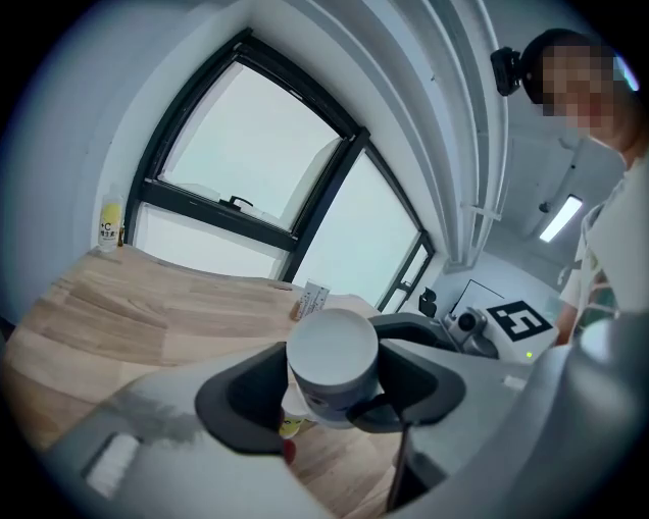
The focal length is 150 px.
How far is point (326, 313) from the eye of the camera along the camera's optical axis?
89 mm

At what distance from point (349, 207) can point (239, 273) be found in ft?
2.915

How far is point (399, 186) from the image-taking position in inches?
49.56

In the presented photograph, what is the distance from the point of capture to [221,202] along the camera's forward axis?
685mm

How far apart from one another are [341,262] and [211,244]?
960 millimetres

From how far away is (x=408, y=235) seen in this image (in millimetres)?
1832

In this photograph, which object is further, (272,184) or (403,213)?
(403,213)

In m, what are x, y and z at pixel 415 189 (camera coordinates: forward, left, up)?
(1.167, -0.797, 0.626)

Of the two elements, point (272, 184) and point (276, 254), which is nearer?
point (272, 184)

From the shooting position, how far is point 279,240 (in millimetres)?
889

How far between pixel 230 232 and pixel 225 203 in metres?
0.157

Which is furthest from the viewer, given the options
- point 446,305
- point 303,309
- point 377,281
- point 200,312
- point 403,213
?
point 446,305

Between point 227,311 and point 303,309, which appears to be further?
point 303,309

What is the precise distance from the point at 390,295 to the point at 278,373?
227.3 centimetres

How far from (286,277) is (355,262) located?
708 millimetres

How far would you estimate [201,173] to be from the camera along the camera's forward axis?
58.8 centimetres

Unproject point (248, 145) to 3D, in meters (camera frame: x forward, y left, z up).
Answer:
(0.645, 0.391, 0.588)

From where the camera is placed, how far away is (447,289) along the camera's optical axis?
2.645 meters

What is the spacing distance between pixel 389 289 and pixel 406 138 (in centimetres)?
182.1

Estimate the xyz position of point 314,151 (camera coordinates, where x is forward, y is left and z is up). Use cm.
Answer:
(83.3, 6.2, 66.3)

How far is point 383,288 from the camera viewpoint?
2.000 meters

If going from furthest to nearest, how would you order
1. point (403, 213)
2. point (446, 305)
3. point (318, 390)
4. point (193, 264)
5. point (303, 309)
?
point (446, 305)
point (403, 213)
point (193, 264)
point (303, 309)
point (318, 390)

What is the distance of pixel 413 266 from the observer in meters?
2.292
